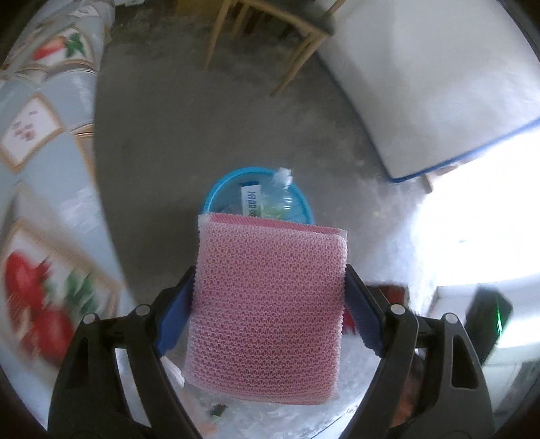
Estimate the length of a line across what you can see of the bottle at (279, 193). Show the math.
Physical size: about 6.2 cm
Edges: (262, 193), (290, 194)
Size in the image = sqrt((290 - 262)^2 + (194 - 193)^2) = 28 px
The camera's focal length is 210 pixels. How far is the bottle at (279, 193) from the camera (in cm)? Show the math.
Distance = focal length * physical size / size in the image = 210 * 6.2 / 28 = 46.5 cm
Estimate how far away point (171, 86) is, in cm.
62.7
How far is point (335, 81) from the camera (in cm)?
107.2
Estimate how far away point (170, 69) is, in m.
0.638
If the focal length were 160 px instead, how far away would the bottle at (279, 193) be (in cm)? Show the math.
Distance = focal length * physical size / size in the image = 160 * 6.2 / 28 = 35.4 cm
